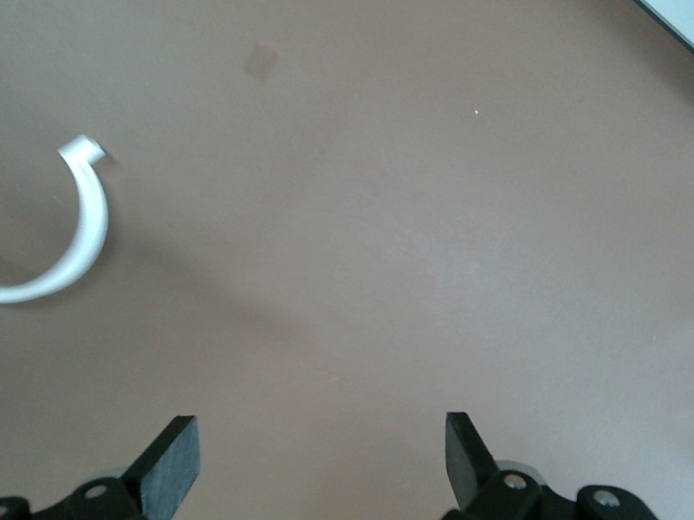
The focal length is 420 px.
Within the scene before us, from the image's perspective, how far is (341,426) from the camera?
0.437 m

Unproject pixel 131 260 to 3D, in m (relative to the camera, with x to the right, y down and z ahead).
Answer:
(-0.207, -0.004, 0.395)

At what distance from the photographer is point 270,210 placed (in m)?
0.407

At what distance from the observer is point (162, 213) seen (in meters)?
0.395

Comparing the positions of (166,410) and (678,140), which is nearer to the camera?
(166,410)

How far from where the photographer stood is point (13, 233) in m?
0.380

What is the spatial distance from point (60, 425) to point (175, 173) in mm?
266

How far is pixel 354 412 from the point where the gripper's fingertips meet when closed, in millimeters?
288

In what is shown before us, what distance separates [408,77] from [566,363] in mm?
350

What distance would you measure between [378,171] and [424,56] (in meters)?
0.121

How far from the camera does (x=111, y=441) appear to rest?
0.408m

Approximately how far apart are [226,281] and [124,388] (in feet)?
0.472

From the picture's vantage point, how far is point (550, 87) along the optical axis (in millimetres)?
431

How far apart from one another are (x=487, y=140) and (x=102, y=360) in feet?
1.436

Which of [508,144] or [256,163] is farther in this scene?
[508,144]

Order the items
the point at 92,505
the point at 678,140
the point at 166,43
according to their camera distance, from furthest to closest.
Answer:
the point at 678,140
the point at 166,43
the point at 92,505

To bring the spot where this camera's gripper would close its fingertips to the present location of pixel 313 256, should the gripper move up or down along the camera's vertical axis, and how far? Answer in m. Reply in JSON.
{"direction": "up", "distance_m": 0.071}

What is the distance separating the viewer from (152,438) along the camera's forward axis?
41.3 cm

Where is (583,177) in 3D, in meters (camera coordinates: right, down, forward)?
(0.249, -0.094, 0.445)

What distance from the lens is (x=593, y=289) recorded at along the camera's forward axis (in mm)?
459

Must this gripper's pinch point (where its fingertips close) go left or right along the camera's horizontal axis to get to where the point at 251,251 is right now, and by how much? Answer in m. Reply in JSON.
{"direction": "left", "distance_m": 0.086}

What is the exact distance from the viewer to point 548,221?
44.5 centimetres

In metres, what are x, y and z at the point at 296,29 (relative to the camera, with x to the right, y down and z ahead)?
(-0.051, -0.222, 0.394)

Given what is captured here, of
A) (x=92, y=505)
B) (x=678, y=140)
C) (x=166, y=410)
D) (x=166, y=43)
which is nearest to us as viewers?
(x=92, y=505)

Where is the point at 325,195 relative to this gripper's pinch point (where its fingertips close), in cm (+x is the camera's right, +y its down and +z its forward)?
(-1.4, -13.0, 24.8)

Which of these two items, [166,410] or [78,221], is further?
[166,410]

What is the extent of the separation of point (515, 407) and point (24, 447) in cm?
49.7
